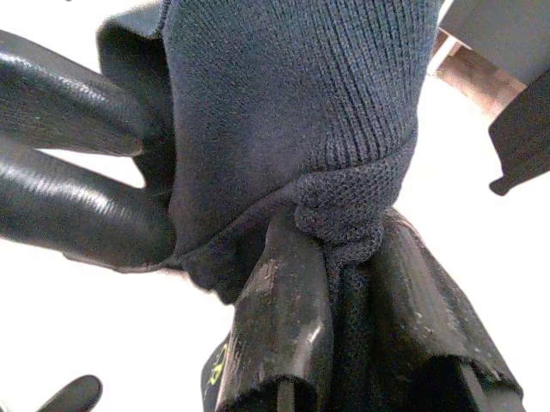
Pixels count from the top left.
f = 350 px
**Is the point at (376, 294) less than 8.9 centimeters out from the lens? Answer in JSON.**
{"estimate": true}

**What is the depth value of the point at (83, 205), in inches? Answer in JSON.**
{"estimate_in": 2.9}

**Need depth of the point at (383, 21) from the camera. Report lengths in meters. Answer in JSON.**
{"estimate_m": 0.059}

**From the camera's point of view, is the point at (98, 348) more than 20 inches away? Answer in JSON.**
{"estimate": true}

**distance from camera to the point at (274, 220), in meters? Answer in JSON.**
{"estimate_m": 0.081}

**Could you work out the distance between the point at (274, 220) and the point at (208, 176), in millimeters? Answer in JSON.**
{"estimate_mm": 33}

